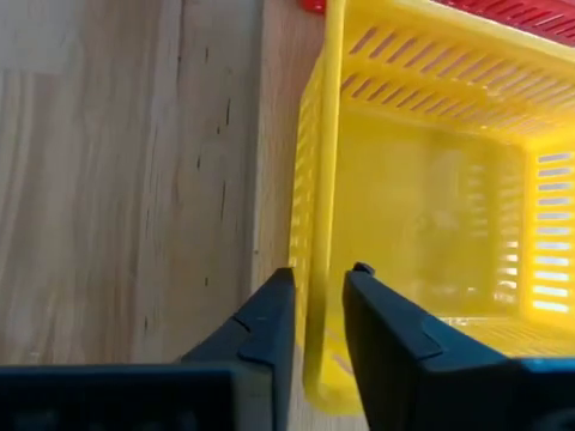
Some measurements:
[INFO] the surface at x=54, y=103 z distance from camera: 17.3 centimetres
[INFO] the surface at x=100, y=200 observed depth: 17.9 centimetres
[INFO] the surface at x=168, y=260 z distance from camera: 18.9 centimetres
[INFO] depth at the surface at x=303, y=414: 20.9 centimetres
[INFO] the surface at x=164, y=277 distance from viewpoint: 18.8 centimetres
[INFO] the surface at x=149, y=165 depth estimate: 18.7 centimetres
[INFO] the surface at x=54, y=103 to the surface at x=168, y=260 dist: 8.8 centimetres
